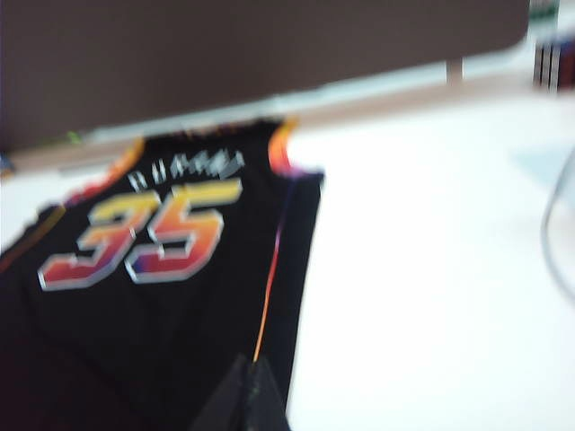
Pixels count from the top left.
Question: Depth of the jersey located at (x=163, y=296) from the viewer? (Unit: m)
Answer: 0.386

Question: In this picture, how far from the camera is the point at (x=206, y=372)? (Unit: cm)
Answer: 31.3

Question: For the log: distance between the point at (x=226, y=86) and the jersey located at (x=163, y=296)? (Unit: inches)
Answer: 17.4

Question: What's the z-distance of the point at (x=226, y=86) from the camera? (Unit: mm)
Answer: 710

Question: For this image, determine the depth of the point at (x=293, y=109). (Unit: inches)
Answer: 27.2

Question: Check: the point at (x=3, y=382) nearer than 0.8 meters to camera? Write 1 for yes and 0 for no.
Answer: 1

